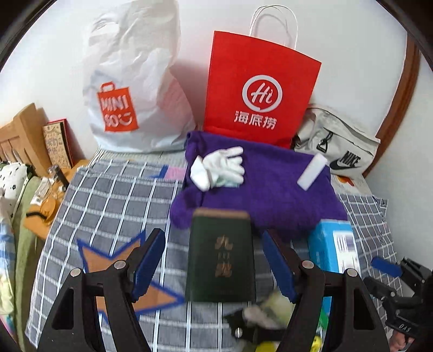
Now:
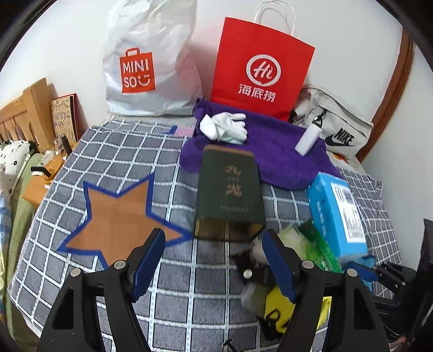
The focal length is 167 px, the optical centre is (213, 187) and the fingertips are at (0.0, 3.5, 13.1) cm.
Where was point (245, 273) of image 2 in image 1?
[236, 332]
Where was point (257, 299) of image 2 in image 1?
[247, 351]
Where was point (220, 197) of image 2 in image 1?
[209, 279]
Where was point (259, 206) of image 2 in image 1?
[249, 284]
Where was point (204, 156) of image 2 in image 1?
[193, 223]
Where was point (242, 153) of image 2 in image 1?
[235, 216]
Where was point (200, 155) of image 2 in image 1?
[190, 217]
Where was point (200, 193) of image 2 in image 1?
[189, 270]
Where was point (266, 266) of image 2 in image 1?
[257, 326]
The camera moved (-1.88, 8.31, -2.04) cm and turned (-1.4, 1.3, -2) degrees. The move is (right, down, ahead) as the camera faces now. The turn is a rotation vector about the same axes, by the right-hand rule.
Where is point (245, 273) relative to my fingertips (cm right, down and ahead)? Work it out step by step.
Same point in image 1: (236, 332)
Lens distortion: too large to triangulate
Depth by eye ~ 18.2 cm
Right of the camera ~ 3.8 cm
Down from the camera ~ 10.4 cm
From the fingertips = (right, down, depth) - fingertips = (3.8, 10.4, 18.2) - (0.0, 3.5, 13.1) = (3.8, 6.9, 5.1) cm
Between the fingers? no
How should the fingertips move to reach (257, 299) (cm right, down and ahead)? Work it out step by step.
Same point in image 1: (247, 351)
Lens distortion: too large to triangulate
Depth by eye ~ 16.2 cm
Right of the camera ~ 5.2 cm
Down from the camera ~ 13.3 cm
From the fingertips = (right, down, depth) - fingertips = (5.2, 13.3, 16.2) - (0.0, 3.5, 13.1) = (5.2, 9.8, 3.1) cm
Between the fingers? no
